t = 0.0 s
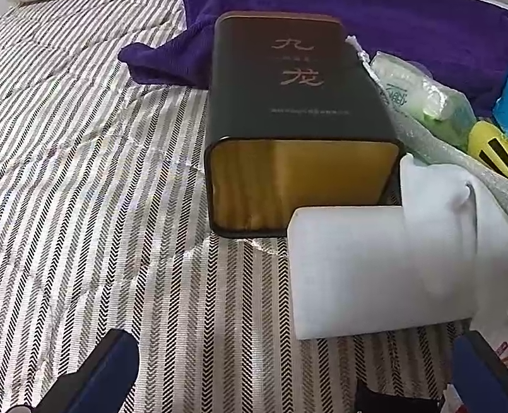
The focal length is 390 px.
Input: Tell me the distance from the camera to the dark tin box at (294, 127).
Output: The dark tin box at (294, 127) sits about 5.6 inches away.
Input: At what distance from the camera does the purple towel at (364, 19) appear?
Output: I'd say 13.8 inches.
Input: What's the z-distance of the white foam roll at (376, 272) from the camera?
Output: Close to 5.3 inches.
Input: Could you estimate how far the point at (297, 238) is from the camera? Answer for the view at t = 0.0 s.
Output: Its depth is about 5.8 inches.
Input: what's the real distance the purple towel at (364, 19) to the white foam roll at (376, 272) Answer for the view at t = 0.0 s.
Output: It comes to 12.3 inches.
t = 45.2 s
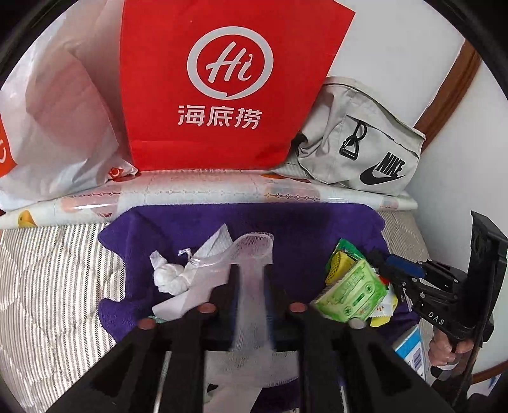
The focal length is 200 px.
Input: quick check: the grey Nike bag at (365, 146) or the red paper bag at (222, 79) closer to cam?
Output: Going with the red paper bag.
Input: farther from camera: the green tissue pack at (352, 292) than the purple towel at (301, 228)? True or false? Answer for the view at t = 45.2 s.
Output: false
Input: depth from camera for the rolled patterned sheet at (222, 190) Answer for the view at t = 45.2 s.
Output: Somewhere near 8.4 inches.
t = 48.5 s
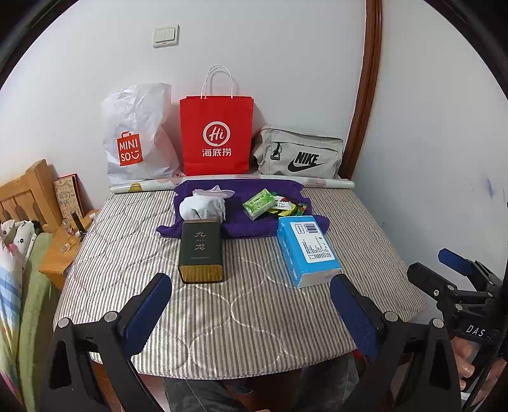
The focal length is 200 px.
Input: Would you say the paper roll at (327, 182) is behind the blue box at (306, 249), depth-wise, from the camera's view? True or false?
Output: true
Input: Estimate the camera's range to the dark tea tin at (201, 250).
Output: Its depth is about 13.4 inches.
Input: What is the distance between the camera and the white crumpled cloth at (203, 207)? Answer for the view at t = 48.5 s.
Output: Estimated at 16.0 inches.
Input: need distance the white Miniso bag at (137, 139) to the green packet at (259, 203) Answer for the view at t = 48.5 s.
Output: It comes to 15.9 inches.
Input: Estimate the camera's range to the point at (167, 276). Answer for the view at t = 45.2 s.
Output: The camera is 6.3 inches from the point at (167, 276).
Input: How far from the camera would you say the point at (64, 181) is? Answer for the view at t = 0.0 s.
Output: Its depth is about 8.2 inches.
